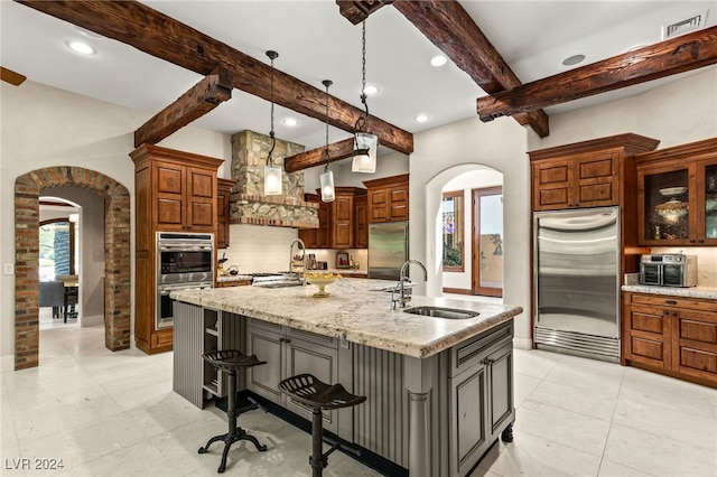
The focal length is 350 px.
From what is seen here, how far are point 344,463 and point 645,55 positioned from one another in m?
4.16

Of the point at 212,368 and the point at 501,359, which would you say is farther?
the point at 212,368

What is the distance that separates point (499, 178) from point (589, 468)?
6.82 m

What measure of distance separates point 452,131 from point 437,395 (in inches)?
183

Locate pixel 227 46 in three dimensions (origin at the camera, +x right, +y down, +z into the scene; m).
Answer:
(-1.25, -1.84, 3.34)

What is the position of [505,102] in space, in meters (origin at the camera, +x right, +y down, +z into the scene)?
(1.62, -1.50, 3.85)

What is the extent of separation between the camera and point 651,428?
2682 mm

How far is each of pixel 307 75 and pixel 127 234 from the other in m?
3.38

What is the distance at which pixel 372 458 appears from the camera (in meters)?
2.20

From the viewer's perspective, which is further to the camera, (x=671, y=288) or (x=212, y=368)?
(x=671, y=288)

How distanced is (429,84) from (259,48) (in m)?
2.00

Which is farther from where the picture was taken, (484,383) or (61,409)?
(61,409)

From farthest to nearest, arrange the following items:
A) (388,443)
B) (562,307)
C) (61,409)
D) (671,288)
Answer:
(562,307), (671,288), (61,409), (388,443)

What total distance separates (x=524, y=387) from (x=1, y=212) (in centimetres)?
604

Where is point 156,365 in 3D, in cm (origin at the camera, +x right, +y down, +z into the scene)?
(-244, 153, 421)

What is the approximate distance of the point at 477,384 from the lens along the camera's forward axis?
2137 mm

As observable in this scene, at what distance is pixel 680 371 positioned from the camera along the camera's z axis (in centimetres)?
363

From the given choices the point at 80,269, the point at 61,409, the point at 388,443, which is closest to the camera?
the point at 388,443

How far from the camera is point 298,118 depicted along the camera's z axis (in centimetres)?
538

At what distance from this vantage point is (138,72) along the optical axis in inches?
153

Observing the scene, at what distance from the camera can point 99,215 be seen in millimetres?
6531

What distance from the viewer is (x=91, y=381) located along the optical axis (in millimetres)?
3676

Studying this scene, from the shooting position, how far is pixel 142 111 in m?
5.05
